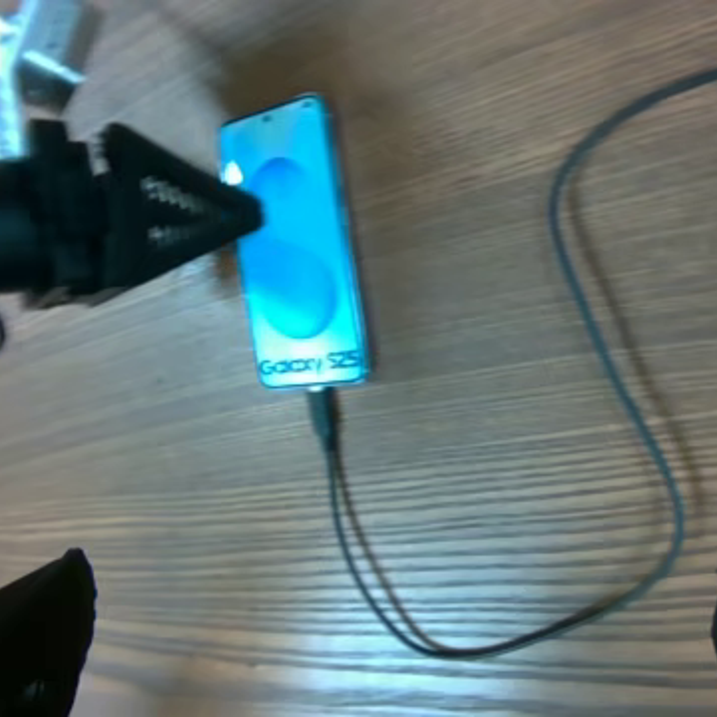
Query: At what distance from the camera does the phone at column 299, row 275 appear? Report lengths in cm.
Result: About 33.9 cm.
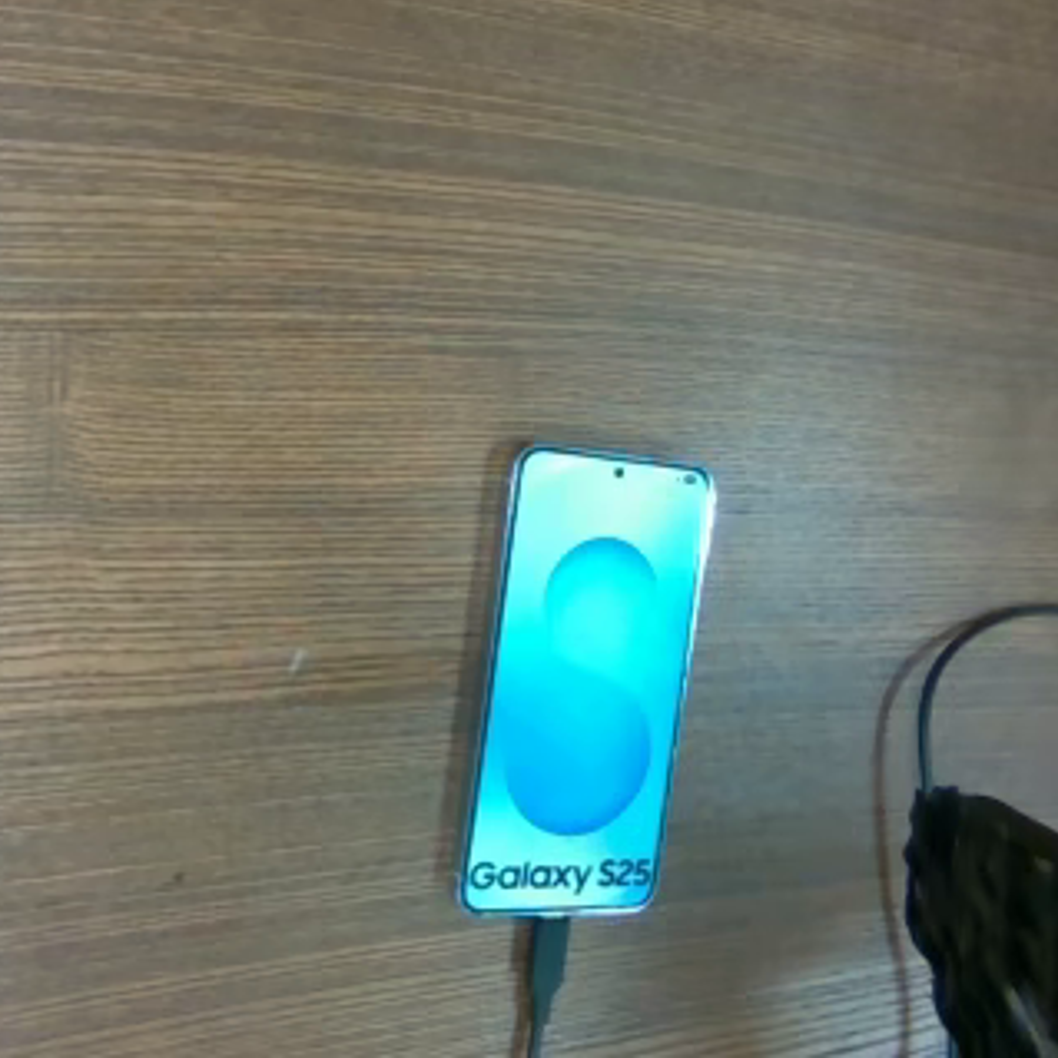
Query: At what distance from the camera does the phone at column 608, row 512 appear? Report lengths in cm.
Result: About 33.5 cm.
